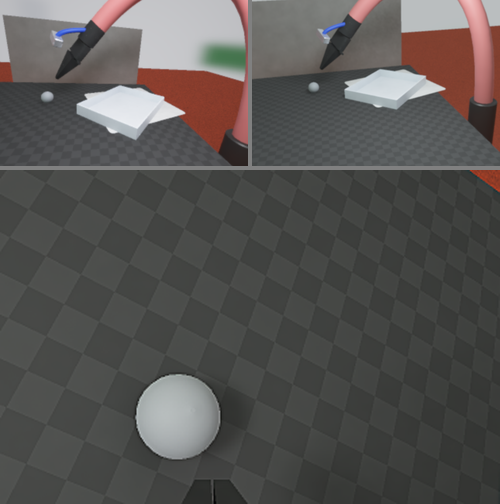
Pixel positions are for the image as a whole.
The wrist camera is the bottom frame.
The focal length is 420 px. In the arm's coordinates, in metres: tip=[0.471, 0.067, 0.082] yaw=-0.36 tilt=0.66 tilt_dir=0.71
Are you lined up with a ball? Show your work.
Ball: pixel (177, 416)
Going straight down, the gripper lands at: (139, 486)
Error right in the image ~ 0.007 m
Error up in the image ~ 0.030 m
Image right, in the arm's axes = (cos(yaw), sin(yaw)) = (cos(-0.36), sin(-0.36)) = (0.936, -0.352)
Image up, in the arm's axes = (-sin(yaw), cos(yaw)) = (0.352, 0.936)
Move = error right * image right + error up * image up = 0.007 * (0.936, -0.352) + 0.030 * (0.352, 0.936) = (0.017, 0.026) m
Target = tip + move = (0.471, 0.067) + (0.017, 0.026) = (0.488, 0.093) m
Length of the move = sqrt(0.017**2 + 0.026**2) = 0.031 m
Lined up (within 0.02 m)? 0.031 >= 0.02, so no
